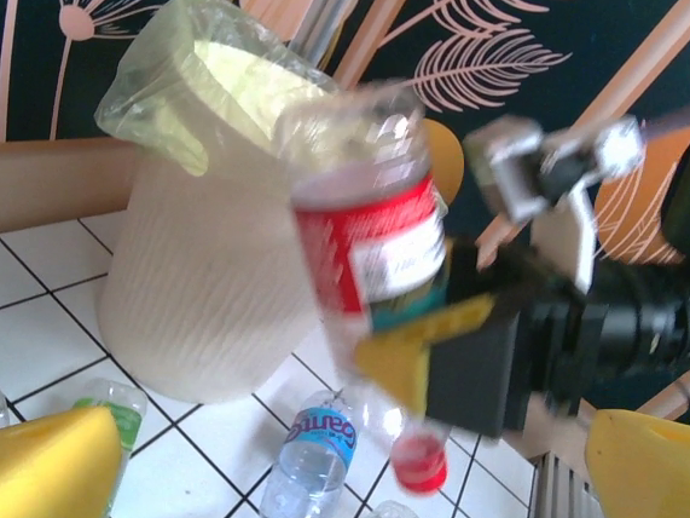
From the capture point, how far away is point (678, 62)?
59.5cm

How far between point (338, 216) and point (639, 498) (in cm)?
13.5

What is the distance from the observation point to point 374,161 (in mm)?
182

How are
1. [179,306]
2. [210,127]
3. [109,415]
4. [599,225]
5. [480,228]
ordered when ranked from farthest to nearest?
[480,228], [599,225], [179,306], [210,127], [109,415]

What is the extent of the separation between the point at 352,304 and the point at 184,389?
1.117ft

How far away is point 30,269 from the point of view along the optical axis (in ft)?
1.708

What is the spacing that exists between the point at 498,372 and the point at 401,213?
0.074 meters

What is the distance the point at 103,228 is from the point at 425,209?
1.841 feet

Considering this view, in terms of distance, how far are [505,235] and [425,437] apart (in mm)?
542

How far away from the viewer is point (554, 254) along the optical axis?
22.2 centimetres

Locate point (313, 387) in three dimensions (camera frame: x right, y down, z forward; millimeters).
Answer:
(-40, 166, 617)

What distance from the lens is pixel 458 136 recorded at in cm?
73.6

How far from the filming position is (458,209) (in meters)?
0.764

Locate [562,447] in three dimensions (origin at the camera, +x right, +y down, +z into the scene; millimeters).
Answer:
(362, 313, 789)

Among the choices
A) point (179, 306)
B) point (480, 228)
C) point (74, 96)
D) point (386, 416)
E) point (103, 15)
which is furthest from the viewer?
point (480, 228)

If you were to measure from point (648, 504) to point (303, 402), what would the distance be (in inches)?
20.86

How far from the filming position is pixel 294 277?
385 millimetres

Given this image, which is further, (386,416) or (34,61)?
(34,61)

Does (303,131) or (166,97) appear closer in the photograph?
(303,131)

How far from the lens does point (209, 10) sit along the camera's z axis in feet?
1.402

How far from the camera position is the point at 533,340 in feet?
0.641

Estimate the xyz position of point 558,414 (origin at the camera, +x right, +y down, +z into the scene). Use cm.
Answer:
(9.5, 6.9, 21.0)

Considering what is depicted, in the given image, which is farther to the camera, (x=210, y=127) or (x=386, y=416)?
(x=210, y=127)
